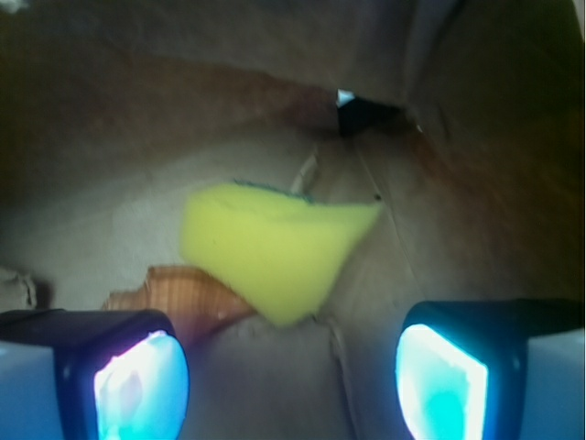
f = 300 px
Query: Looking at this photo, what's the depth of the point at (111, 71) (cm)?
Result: 9.9 centimeters
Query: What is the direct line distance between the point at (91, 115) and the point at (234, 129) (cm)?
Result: 5.7 centimeters
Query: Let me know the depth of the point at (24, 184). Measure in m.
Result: 0.114 meters
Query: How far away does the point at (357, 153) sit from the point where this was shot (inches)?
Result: 5.6 inches
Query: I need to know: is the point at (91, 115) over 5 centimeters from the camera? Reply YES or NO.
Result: YES
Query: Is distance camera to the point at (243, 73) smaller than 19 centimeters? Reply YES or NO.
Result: YES
